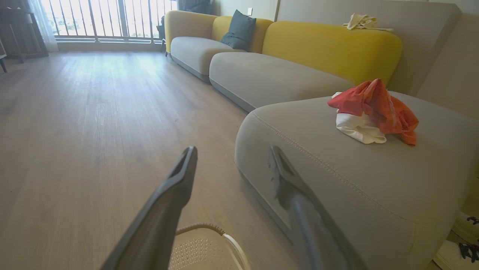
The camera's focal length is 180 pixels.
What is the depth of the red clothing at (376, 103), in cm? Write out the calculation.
True size ≈ 20.4 cm
Edge pixels: (347, 90), (418, 123)
Size in the image = sqrt((418 - 347)^2 + (123 - 90)^2) = 78 px
Distance from the camera = focal length * true size / size in the image = 180 * 20.4 / 78 = 47.1 cm
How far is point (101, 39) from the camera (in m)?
2.762
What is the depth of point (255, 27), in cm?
183.9
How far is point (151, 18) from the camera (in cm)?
302.2
